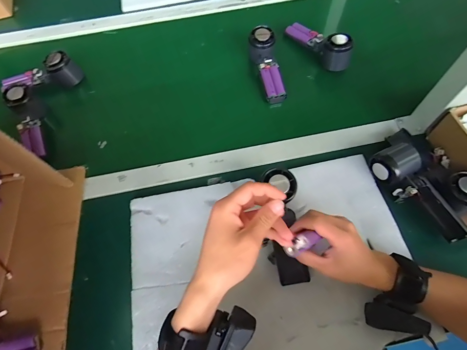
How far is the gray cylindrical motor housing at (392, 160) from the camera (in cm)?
44.2
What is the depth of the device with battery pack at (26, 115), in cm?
52.0
